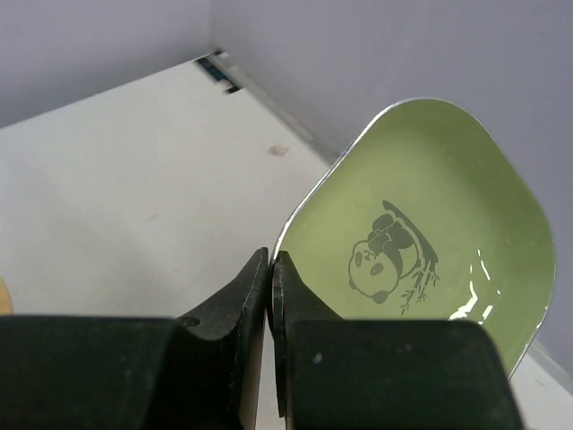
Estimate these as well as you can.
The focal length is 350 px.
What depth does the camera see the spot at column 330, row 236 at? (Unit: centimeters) That's 18.4 cm.
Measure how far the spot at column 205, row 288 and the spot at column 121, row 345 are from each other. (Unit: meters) Around 0.432 m.
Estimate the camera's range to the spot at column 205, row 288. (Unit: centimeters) 44.9 cm from the camera.
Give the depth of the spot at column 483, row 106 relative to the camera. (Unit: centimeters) The depth is 41.2 cm.
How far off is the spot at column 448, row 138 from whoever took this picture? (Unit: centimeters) It's about 21.1 cm away.
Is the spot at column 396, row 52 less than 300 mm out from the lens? No
